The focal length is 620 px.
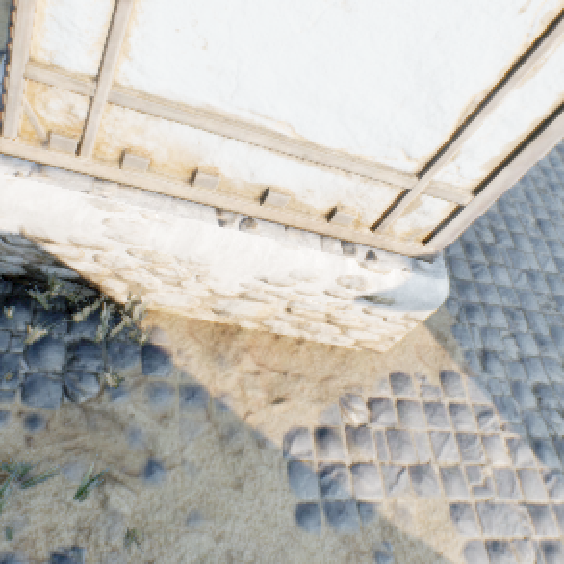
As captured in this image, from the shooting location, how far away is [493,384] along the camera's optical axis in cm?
556

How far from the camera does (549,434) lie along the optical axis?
5.53m

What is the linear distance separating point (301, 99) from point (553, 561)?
3892 mm

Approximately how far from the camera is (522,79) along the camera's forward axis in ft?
10.5

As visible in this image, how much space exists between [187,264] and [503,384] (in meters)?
3.13

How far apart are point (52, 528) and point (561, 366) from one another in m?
4.62

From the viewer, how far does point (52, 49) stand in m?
2.94

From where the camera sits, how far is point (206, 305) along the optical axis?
4508 mm

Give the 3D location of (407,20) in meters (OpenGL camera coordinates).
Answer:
(0.60, 1.28, -2.86)

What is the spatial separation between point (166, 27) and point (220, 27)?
0.26 m

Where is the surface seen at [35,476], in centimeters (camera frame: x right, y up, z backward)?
(-143, -109, -370)

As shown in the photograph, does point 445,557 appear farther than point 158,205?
Yes

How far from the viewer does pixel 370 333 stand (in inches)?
194

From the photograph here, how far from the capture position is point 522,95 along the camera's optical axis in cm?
328

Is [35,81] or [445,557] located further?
[445,557]

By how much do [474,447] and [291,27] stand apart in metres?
3.67

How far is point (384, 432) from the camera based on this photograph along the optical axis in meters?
4.84

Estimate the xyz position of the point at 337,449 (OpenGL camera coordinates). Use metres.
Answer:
(0.39, -1.15, -4.61)

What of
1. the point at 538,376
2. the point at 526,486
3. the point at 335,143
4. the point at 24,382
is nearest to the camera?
the point at 335,143

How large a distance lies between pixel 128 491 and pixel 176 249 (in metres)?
1.48

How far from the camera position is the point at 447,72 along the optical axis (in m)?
3.13

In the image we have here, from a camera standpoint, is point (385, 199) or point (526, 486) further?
point (526, 486)

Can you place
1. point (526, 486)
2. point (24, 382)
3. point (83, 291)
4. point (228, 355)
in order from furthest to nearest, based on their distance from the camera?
point (526, 486) > point (228, 355) > point (83, 291) > point (24, 382)
